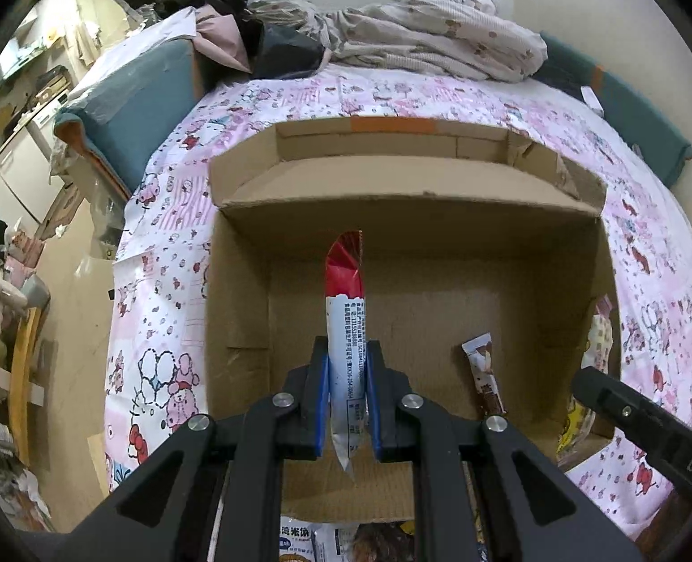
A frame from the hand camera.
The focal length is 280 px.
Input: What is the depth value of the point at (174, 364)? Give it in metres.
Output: approximately 0.238 m
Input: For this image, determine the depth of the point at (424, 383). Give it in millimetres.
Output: approximately 215 mm
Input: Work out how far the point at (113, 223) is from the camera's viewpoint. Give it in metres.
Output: approximately 0.443 m
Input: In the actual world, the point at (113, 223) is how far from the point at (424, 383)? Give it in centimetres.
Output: approximately 66.4 cm
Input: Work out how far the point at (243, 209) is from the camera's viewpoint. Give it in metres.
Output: approximately 0.150 m
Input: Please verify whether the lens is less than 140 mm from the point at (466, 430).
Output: yes
